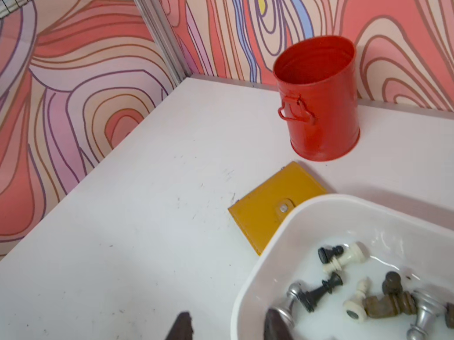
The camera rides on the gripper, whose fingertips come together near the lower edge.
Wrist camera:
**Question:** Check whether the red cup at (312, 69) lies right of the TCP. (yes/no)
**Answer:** yes

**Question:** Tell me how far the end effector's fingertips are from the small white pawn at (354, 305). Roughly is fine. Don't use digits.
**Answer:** two hundred twelve millimetres

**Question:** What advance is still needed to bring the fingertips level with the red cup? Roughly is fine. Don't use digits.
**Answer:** three hundred forty-eight millimetres

